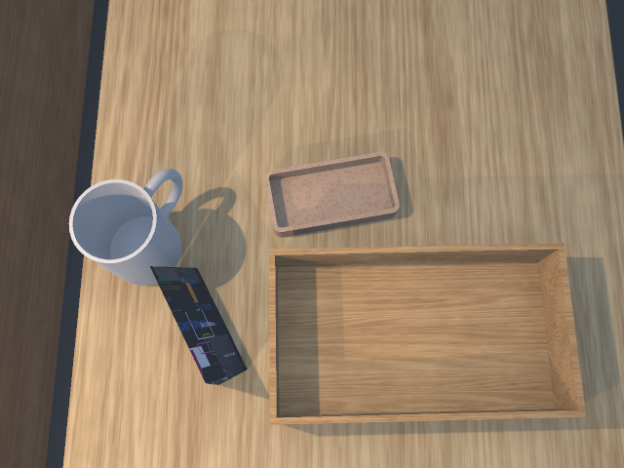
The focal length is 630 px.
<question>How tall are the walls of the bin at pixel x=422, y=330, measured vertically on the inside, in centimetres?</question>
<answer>~5 cm</answer>
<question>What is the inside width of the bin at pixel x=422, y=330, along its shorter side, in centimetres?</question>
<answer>~14 cm</answer>
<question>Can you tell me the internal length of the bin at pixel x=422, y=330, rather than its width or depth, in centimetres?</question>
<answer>~26 cm</answer>
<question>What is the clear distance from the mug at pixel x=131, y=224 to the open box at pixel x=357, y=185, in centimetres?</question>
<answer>~8 cm</answer>
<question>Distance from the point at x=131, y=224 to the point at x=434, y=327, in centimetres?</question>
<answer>~31 cm</answer>
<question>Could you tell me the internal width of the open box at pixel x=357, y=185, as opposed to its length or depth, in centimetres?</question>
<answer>~6 cm</answer>
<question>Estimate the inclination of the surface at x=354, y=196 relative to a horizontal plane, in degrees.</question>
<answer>~0°</answer>
